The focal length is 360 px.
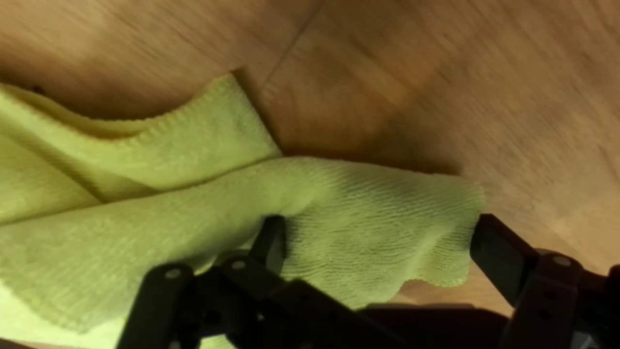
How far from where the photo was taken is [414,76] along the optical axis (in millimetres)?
137

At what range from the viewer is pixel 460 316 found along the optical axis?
0.092m

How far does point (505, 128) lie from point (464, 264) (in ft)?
0.201

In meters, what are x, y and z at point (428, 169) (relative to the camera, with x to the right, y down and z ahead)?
(0.052, -0.003, 0.159)

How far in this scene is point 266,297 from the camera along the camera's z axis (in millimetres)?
95

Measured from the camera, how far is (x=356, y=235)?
0.477 ft

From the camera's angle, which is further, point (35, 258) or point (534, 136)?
point (534, 136)

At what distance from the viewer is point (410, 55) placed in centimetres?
13.3

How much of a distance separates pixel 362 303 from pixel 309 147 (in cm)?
7.1

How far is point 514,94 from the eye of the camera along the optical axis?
5.64 inches

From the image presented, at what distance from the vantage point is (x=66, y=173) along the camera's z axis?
13.1cm

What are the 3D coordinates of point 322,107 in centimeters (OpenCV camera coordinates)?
(0.4, -2.7, 14.1)

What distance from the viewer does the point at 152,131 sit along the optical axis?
0.126m

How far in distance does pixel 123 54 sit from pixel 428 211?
12.9cm

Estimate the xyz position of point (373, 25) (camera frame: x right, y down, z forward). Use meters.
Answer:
(0.022, -0.054, 0.127)

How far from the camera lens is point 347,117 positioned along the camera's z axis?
5.64 inches

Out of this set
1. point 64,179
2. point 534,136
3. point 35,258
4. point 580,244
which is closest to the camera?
point 35,258

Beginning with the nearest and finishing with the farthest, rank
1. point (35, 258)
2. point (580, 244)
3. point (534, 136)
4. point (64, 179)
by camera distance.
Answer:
point (35, 258) < point (64, 179) < point (534, 136) < point (580, 244)

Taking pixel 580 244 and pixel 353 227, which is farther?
pixel 580 244

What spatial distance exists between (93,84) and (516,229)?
0.654ft

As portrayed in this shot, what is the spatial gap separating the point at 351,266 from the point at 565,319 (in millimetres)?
79

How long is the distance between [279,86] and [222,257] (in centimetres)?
6.6

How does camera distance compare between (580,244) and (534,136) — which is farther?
(580,244)
